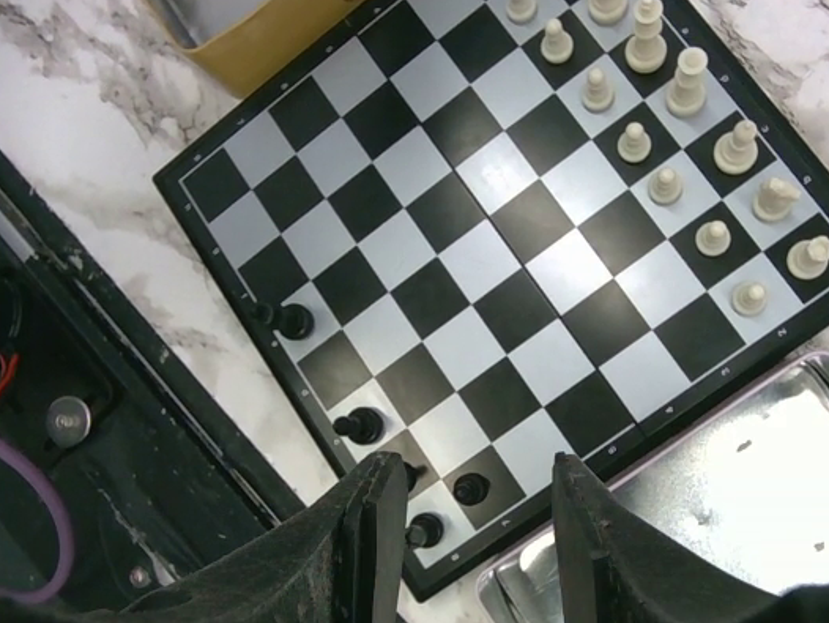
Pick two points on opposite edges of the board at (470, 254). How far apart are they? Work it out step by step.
Real size ~ 28.0 cm
Edge pixels: (285, 387), (738, 63)
Size in pixels = sqrt((738 - 285)**2 + (387 - 63)**2) = 557 px
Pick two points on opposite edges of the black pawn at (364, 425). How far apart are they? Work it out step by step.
Real size ~ 2.6 cm
Edge pixels: (333, 425), (383, 425)
Size in pixels = 383 - 333 = 50 px
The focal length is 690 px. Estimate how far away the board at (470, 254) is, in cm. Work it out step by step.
Distance = focal length * real size / size in pixels = 690 * 28.0 / 557 = 34.7 cm
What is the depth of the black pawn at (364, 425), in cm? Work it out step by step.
Distance = focal length * real size / size in pixels = 690 * 2.6 / 50 = 35.9 cm
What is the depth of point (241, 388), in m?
0.386
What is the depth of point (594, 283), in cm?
33.6
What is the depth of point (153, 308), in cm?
39.9
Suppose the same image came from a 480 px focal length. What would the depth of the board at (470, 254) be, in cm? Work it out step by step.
Distance = focal length * real size / size in pixels = 480 * 28.0 / 557 = 24.1 cm
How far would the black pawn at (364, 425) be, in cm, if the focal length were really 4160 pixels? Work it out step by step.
Distance = focal length * real size / size in pixels = 4160 * 2.6 / 50 = 216.3 cm
